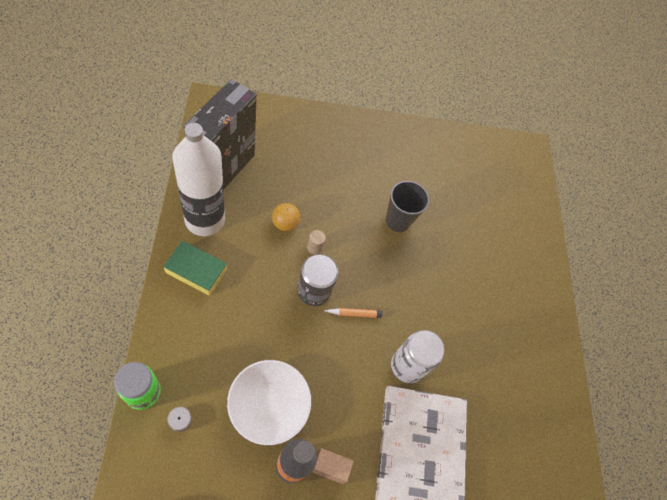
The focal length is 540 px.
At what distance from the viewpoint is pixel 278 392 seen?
3.482 ft

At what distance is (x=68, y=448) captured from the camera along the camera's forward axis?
1.55 metres

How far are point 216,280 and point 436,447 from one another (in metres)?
0.55

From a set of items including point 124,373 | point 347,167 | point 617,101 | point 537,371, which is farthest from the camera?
point 617,101

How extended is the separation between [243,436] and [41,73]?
182.0 centimetres

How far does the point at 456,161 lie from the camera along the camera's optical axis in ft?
4.57

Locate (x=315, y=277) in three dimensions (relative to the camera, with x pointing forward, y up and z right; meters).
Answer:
(1.067, -0.055, -0.035)

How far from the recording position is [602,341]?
1.96 meters

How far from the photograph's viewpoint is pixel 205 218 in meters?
1.13

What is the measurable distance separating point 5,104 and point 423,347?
187.8 centimetres

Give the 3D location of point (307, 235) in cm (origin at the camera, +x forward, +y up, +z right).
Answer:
(123.1, 3.3, -6.0)

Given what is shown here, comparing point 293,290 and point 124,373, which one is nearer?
point 124,373

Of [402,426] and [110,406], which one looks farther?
[110,406]

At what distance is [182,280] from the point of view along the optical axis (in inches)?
44.52

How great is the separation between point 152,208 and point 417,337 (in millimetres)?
1255

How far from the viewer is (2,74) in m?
2.09

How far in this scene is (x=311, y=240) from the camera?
116.9 centimetres
